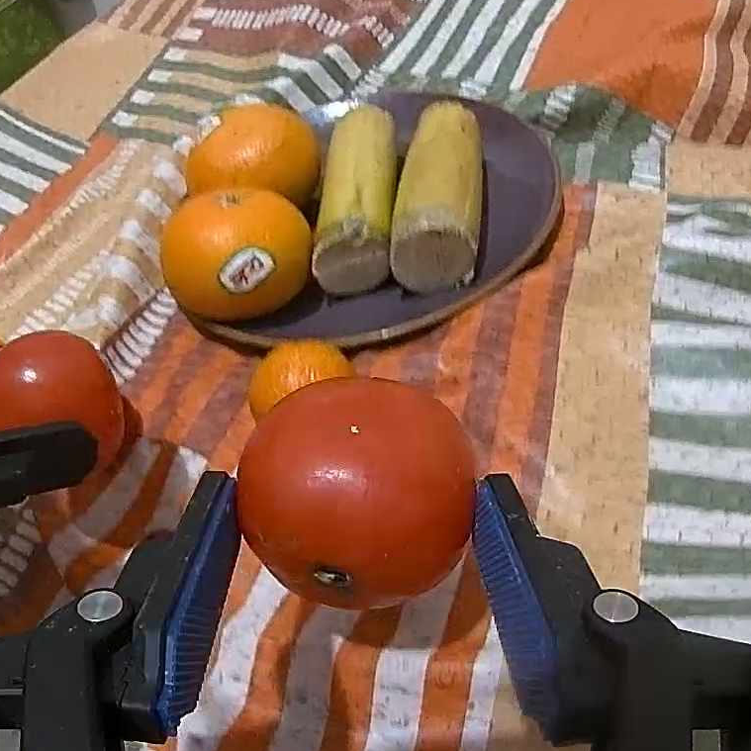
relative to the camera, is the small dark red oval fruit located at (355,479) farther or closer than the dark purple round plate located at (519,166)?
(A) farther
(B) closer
B

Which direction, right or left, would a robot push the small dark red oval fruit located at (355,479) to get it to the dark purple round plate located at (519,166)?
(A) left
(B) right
B

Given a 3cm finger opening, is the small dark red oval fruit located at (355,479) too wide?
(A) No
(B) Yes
B

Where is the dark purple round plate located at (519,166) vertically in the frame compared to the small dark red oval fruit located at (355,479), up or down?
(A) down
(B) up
B

